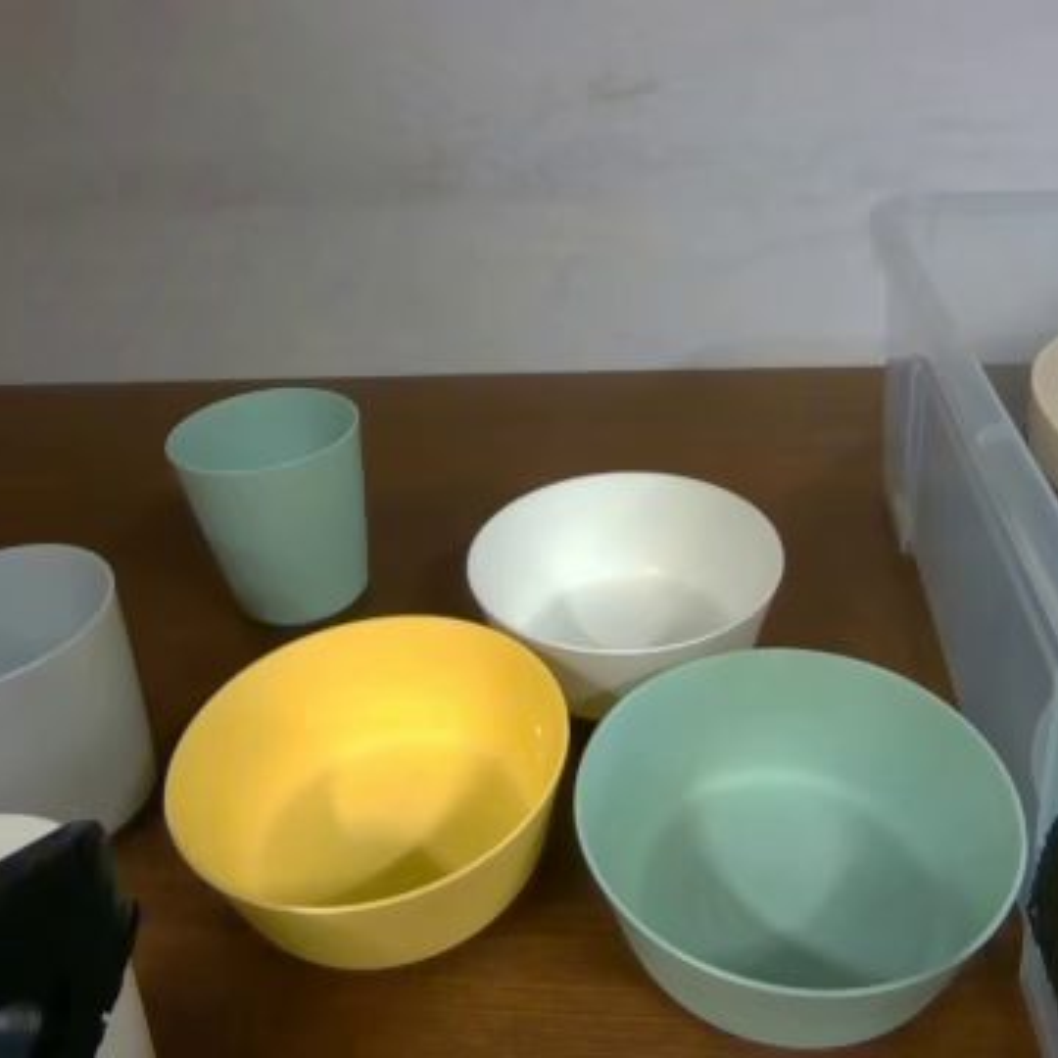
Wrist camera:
(1) gripper aperture needed for the yellow bowl at (368, 753)? Answer in mm.
Solution: 106
(2) Find the distance between the yellow bowl at (368, 753) and the camera. Answer in mm.
Solution: 312
